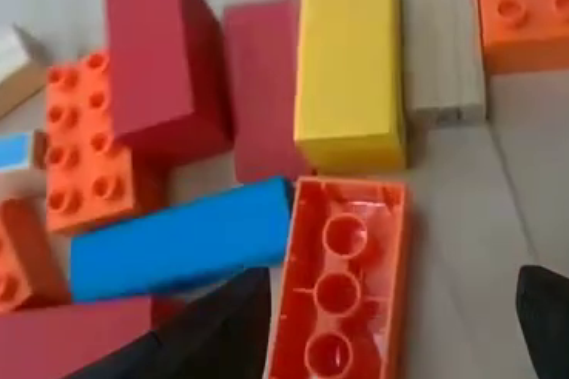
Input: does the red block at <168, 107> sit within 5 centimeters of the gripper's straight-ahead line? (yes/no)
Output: No
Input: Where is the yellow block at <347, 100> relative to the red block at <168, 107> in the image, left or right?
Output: Right
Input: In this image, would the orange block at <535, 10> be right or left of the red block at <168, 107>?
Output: Right
